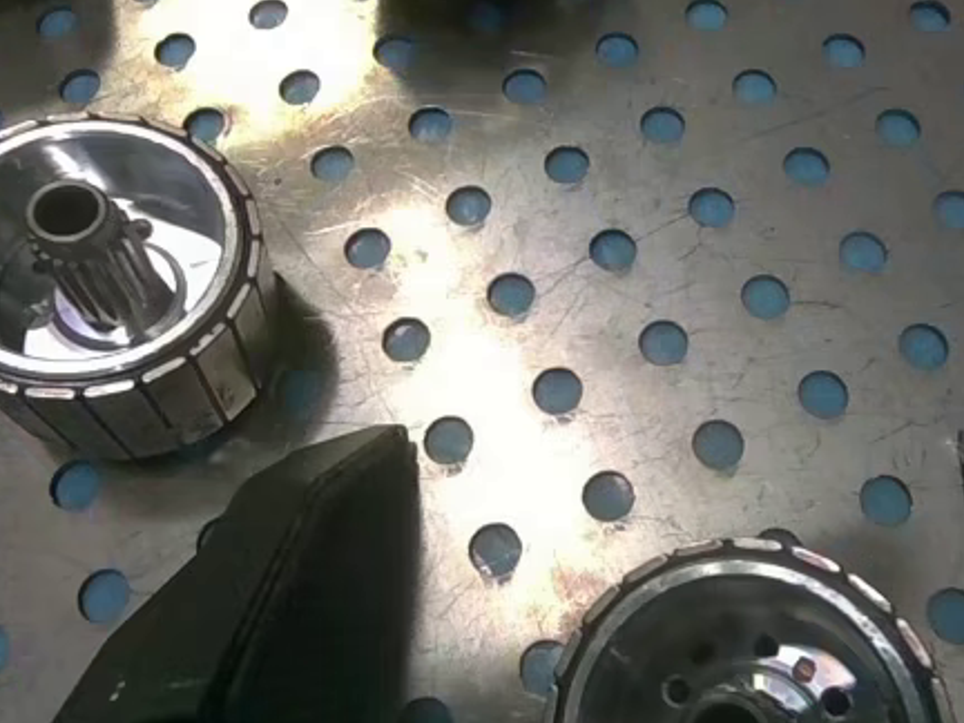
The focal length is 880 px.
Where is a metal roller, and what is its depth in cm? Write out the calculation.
Pixel: (85, 271)
Endpoints: (85, 117), (85, 454)
Size in pixels = 454 - 117 = 337 px
Real size ≈ 4.0 cm
Depth = focal length · real size / size in pixels = 880 · 4.0 / 337 = 10.4 cm
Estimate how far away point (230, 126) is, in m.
0.13
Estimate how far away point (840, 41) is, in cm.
13.4
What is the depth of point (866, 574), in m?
0.11
